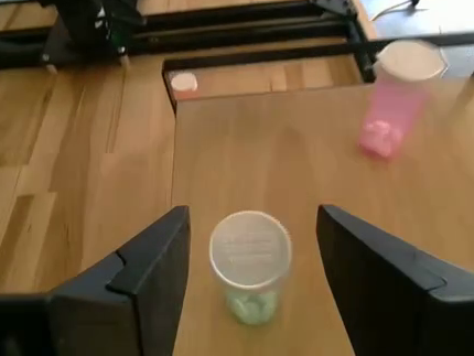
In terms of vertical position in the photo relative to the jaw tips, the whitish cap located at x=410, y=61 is further up.
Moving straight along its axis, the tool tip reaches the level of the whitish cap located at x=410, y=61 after 6.5 centimetres.
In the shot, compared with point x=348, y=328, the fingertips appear higher.
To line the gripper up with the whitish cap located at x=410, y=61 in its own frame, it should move 7.0 centimetres to the right and 4.1 centimetres up.
